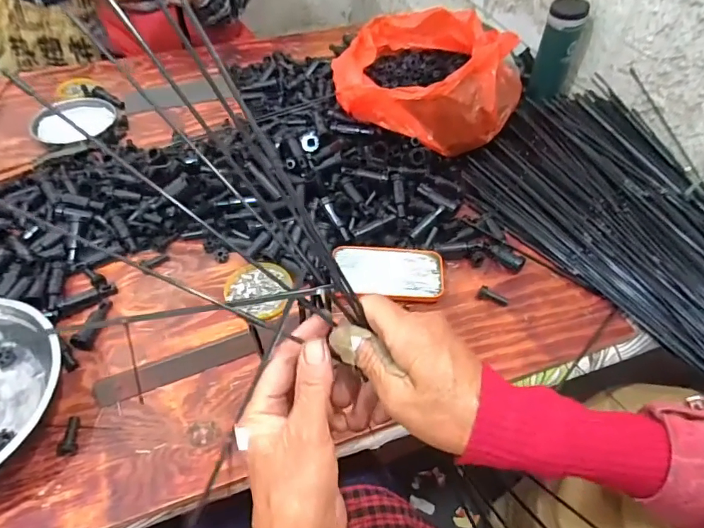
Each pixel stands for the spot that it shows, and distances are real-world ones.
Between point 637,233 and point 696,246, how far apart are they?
0.229 feet

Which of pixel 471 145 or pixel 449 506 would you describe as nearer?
pixel 471 145

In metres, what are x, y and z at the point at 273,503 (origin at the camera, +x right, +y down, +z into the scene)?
(-0.044, 0.135, 0.252)

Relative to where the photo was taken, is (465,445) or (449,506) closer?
(465,445)

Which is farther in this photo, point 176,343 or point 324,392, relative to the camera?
point 176,343

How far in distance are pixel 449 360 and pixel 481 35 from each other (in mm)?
651

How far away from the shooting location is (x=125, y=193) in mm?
663

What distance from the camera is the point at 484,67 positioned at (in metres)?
0.691

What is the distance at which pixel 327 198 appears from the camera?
63.1 centimetres

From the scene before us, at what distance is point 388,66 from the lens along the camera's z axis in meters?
0.820

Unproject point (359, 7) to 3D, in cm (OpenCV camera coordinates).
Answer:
(2.7, -92.8, 173.2)

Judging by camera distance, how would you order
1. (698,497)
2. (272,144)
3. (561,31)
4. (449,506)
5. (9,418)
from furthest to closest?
1. (449,506)
2. (561,31)
3. (272,144)
4. (9,418)
5. (698,497)

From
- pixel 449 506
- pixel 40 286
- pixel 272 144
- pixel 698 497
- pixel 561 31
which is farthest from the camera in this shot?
pixel 449 506

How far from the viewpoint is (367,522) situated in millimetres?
535

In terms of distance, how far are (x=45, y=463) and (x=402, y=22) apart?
81.4cm

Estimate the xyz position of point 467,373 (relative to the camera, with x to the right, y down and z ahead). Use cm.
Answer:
(6.8, 6.5, 26.7)

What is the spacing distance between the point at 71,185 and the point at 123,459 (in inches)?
16.49

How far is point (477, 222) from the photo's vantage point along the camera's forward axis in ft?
2.173

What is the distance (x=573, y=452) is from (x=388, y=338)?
0.389 ft

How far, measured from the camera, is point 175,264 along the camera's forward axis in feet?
2.056

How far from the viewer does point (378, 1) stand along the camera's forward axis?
5.325 ft

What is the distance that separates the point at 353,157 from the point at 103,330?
0.415 metres

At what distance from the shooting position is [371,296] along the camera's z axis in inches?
12.22
